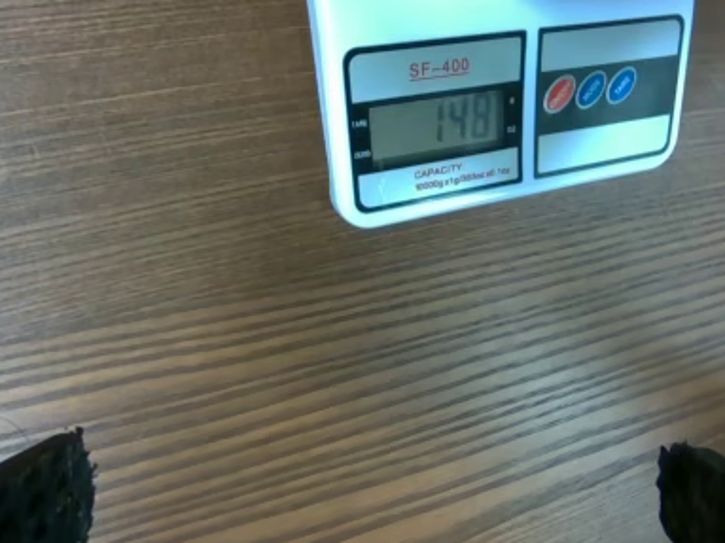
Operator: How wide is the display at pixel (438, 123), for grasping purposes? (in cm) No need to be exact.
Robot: It's about 2 cm across.
